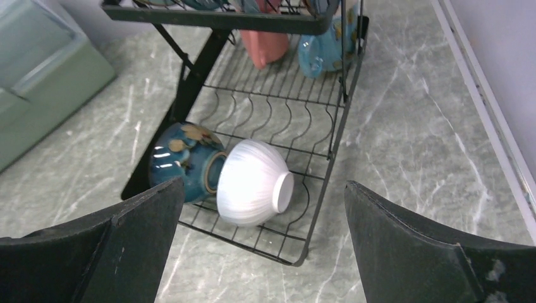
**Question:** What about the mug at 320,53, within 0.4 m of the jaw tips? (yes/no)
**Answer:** yes

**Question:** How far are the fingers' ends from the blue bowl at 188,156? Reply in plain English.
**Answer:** Approximately 0.229 m.

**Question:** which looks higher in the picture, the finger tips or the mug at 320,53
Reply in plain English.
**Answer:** The mug at 320,53 is higher in the picture.

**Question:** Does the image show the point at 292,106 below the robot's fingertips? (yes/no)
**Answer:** No.

